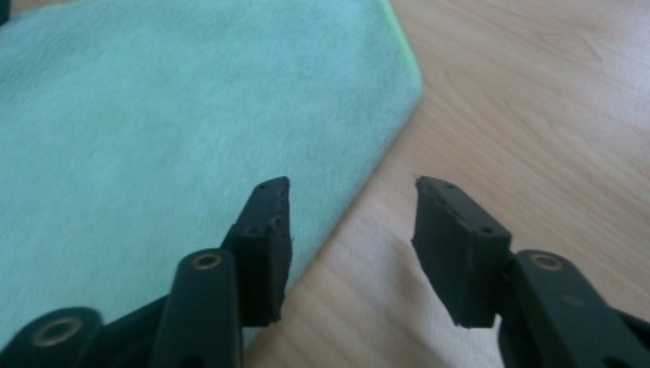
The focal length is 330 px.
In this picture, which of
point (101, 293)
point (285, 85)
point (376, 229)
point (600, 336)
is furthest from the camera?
point (285, 85)

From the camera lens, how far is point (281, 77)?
0.17m

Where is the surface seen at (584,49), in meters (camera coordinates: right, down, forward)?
(0.130, -0.067, 0.165)

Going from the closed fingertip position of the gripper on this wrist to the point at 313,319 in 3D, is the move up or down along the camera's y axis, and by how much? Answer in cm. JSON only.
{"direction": "down", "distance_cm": 4.2}

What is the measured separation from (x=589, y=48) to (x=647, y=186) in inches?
3.01

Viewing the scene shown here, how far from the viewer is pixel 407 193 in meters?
0.14

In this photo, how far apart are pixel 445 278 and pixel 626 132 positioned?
12.7cm

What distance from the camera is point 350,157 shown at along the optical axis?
135 mm

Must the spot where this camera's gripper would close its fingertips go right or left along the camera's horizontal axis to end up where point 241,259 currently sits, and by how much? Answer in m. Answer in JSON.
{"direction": "left", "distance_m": 0.027}

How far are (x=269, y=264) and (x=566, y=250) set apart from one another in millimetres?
114

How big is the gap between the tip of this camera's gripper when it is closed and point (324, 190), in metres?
0.02

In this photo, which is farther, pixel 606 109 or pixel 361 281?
pixel 606 109

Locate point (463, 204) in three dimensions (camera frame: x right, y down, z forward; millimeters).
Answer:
(34, 5, 81)

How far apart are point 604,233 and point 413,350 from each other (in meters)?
0.09

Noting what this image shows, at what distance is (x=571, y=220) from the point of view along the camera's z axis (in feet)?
0.42

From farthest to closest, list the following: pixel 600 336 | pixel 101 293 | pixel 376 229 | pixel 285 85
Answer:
pixel 285 85
pixel 376 229
pixel 101 293
pixel 600 336

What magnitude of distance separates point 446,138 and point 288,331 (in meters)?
0.10

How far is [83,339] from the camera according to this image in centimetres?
5.3

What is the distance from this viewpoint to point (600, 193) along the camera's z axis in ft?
0.43

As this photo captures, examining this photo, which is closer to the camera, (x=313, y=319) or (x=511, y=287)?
(x=511, y=287)

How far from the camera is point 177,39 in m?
0.19

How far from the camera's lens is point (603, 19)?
173mm

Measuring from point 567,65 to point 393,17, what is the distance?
0.09 m

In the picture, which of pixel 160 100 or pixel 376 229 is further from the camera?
pixel 160 100

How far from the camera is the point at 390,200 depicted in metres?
0.14

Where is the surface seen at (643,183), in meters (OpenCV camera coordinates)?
(0.127, 0.000, 0.132)

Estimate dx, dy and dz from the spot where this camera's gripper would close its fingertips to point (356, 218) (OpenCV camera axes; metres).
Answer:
(0.004, 0.008, 0.023)
